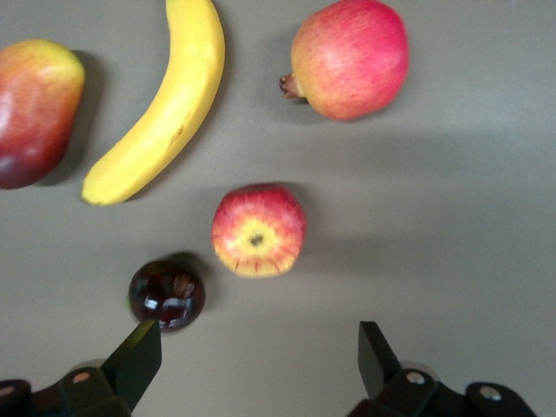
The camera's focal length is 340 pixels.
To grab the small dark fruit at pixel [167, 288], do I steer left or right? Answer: Left.
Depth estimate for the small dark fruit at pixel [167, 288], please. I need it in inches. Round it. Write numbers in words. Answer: Ten inches.
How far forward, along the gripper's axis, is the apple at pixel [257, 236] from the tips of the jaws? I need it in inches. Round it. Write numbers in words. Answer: Three inches.
